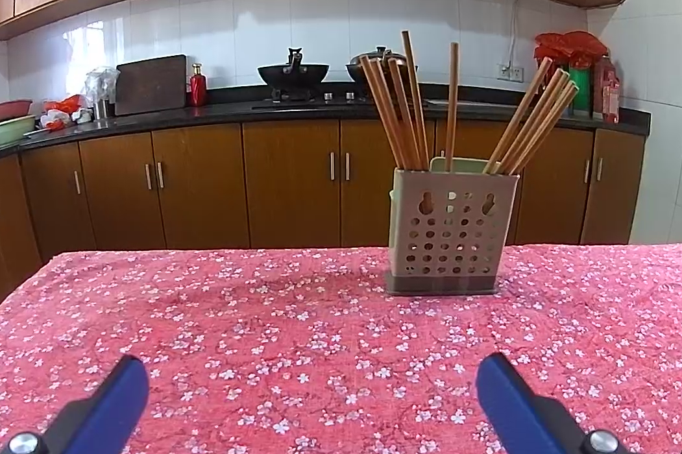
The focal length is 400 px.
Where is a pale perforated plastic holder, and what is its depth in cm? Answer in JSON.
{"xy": [448, 226], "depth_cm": 40.1}
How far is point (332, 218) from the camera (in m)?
1.625
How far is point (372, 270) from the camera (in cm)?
49.0
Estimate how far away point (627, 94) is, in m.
1.502
